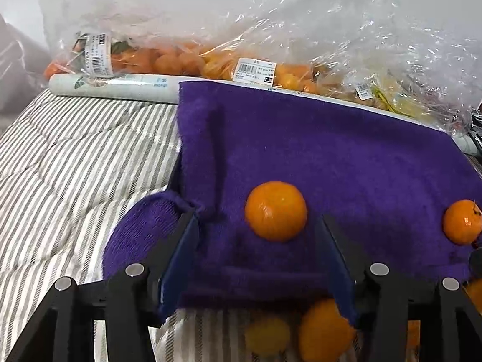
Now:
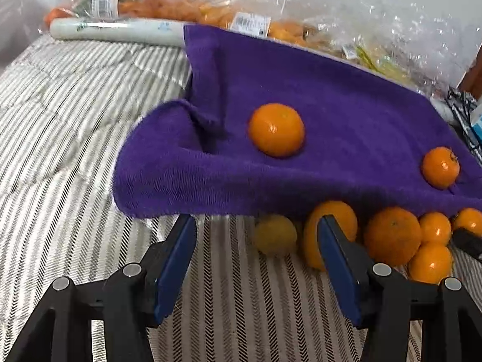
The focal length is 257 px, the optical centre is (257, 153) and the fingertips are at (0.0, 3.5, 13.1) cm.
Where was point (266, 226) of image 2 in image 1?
[260, 331]
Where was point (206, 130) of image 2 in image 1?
[198, 216]
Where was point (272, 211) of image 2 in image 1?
[268, 308]
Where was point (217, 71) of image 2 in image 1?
[212, 140]
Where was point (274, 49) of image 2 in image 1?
[278, 102]
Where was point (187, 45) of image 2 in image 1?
[180, 110]
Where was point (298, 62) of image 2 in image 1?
[305, 114]
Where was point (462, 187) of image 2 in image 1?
out of view
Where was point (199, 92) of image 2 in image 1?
[191, 170]
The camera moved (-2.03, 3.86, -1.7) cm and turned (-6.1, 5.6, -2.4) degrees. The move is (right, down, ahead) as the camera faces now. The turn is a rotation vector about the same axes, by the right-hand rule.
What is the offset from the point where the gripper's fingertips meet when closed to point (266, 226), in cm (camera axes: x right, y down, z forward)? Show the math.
Match in image 1: (260, 331)
Lens distortion: too large to triangulate
Depth ≈ 13.6 cm
Right of the camera = (x - centre x) × depth / focal length = (266 - 257) × 13.6 / 257 = 0.5 cm
Down from the camera = (y - centre y) × depth / focal length = (226 - 153) × 13.6 / 257 = 3.9 cm
Offset = (right, down, depth) - fingertips = (0.5, 3.9, 13.6) - (0.0, 3.5, 13.1) = (0.5, 0.4, 0.5) cm
Between the fingers? yes
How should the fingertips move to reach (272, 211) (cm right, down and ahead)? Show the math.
Match in image 1: (268, 308)
Lens distortion: too large to triangulate
Depth ≈ 15.5 cm
Right of the camera = (x - centre x) × depth / focal length = (272 - 257) × 15.5 / 257 = 0.9 cm
Down from the camera = (y - centre y) × depth / focal length = (211 - 153) × 15.5 / 257 = 3.5 cm
Offset = (right, down, depth) - fingertips = (0.9, 3.5, 15.5) - (0.0, 3.5, 13.1) = (0.9, 0.0, 2.4) cm
Between the fingers? no
